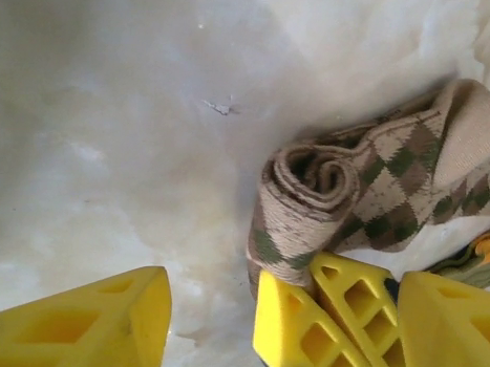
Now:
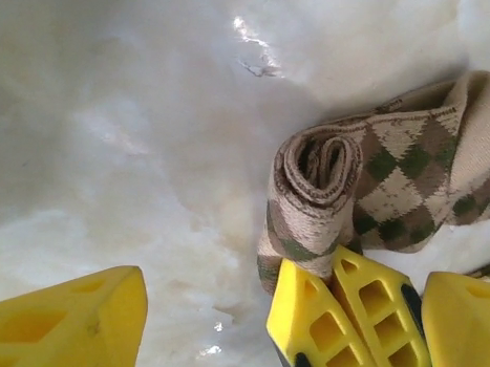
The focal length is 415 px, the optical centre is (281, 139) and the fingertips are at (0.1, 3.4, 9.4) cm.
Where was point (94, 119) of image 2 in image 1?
[48, 168]
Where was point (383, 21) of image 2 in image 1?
[350, 54]
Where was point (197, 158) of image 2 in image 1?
[161, 197]
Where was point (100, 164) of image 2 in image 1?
[54, 212]
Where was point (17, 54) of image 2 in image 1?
out of view
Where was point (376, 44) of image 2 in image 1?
[342, 76]
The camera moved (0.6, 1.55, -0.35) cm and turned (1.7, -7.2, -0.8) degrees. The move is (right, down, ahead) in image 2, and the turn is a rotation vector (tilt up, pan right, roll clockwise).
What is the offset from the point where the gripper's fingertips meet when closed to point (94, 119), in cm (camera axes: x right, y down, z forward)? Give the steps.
In image 1: (48, 168)
Lens distortion: small
With the camera's turn undone = (48, 168) rotated by (-1.7, 7.2, 0.8) degrees = (112, 176)
Disparity in y = 176 - 119 = 57 px
Pixels from centre = 176 - 139 = 37 px
Depth = (focal length * move down - pixels from centre * move ahead) / disparity = (415 * 1.55 - 37 * (-0.35)) / 57 = (643.25 - (-12.95)) / 57 = 656.2 / 57 = 11.5 cm
Right of the camera = (x - centre x) * depth / focal length = (94 - 281) * 11.5 / 415 = -5.2 cm
Down from the camera = (y - centre y) * depth / focal length = (119 - 139) * 11.5 / 415 = -0.6 cm
Offset = (right, down, depth) - fingertips = (-5.2, -0.6, 11.5) - (0.1, 3.4, 9.4) = (-5.3, -4.0, 2.1) cm
If I closed now, would that point be between the fingertips? no
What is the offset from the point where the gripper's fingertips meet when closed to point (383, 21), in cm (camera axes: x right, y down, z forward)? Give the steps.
In image 1: (350, 54)
Lens distortion: small
With the camera's turn undone = (350, 54) rotated by (-1.7, 7.2, 0.8) degrees = (406, 66)
Disparity in y = 66 - 21 = 45 px
Pixels from centre = 66 - 139 = -73 px
Depth = (focal length * move down - pixels from centre * move ahead) / disparity = (415 * 1.55 - (-73) * (-0.35)) / 45 = (643.25 - 25.55) / 45 = 617.7 / 45 = 13.7 cm
Right of the camera = (x - centre x) * depth / focal length = (383 - 281) * 13.7 / 415 = 3.4 cm
Down from the camera = (y - centre y) * depth / focal length = (21 - 139) * 13.7 / 415 = -3.9 cm
Offset = (right, down, depth) - fingertips = (3.4, -3.9, 13.7) - (0.1, 3.4, 9.4) = (3.3, -7.3, 4.3) cm
If I closed now, would that point be between the fingertips? no
